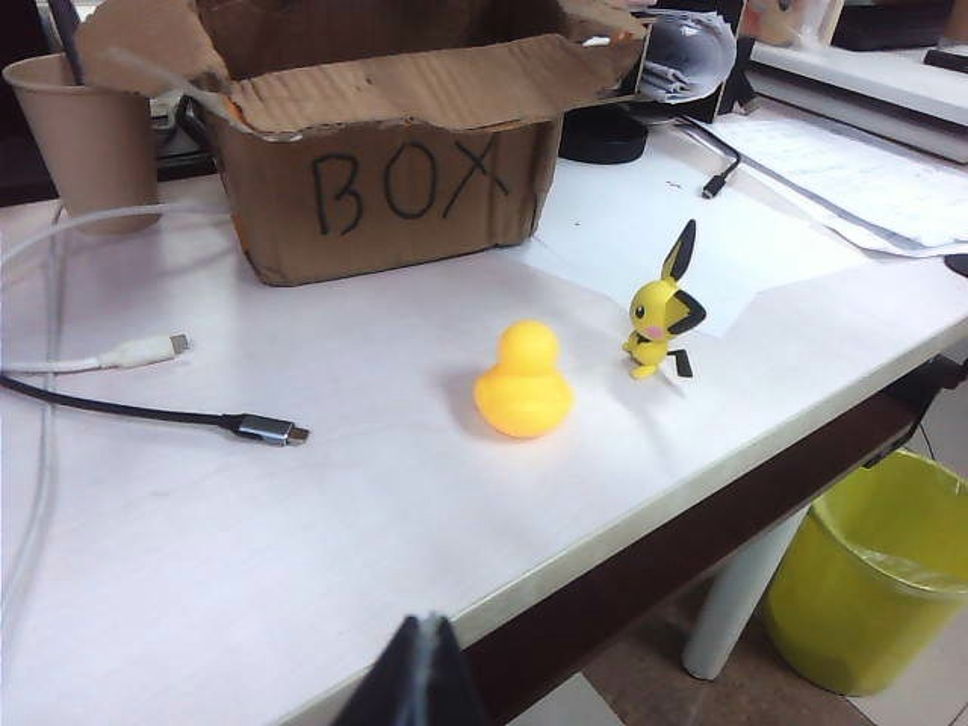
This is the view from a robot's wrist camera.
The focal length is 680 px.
1. With 4 inches more along my pointing direction, would I still be short of the duck at pixel column 522, row 397?
yes
2. Is the arm lined up on the duck at pixel column 522, row 397, give or take 1 inch?
no
